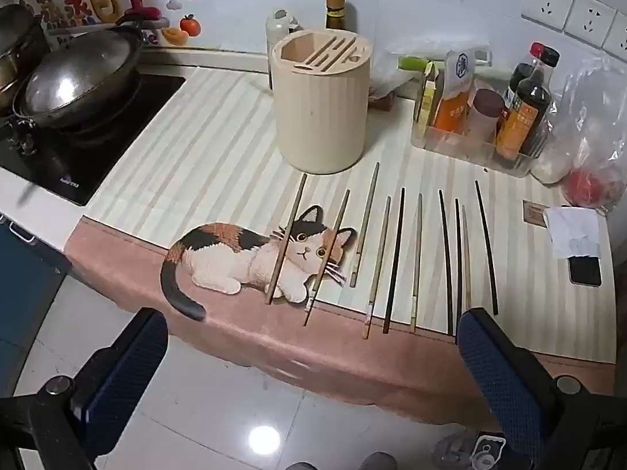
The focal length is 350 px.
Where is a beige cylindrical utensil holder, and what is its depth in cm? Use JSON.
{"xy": [320, 103], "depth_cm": 45.8}
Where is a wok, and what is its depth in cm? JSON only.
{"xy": [77, 83], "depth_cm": 55.9}
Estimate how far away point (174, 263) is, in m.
0.49
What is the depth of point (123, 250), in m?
0.50
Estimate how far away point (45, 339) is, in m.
1.08
